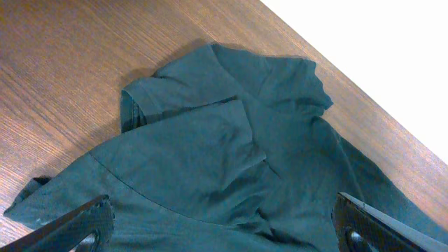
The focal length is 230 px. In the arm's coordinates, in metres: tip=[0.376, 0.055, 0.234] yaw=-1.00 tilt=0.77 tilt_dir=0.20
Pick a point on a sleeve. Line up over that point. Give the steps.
Sleeve: at (188, 151)
Spot straight below the gripper: (166, 190)
Gap right in the picture ≈ 0.028 m
Gap up in the picture ≈ 0.056 m
Picture right, in the arm's axes = (cos(yaw), sin(yaw)) = (cos(-1.00), sin(-1.00)) = (0.540, -0.841)
Picture up, in the arm's axes = (-sin(yaw), cos(yaw)) = (0.841, 0.540)
Move = gap right * picture right + gap up * picture up = 0.028 * (0.540, -0.841) + 0.056 * (0.841, 0.540) = (0.062, 0.007) m
Goal = tip + move = (0.376, 0.055) + (0.062, 0.007) = (0.438, 0.062) m
Length of the move = sqrt(0.062^2 + 0.007^2) = 0.062 m
Already lined up (within 0.02 m)? 0.062 >= 0.02, so no
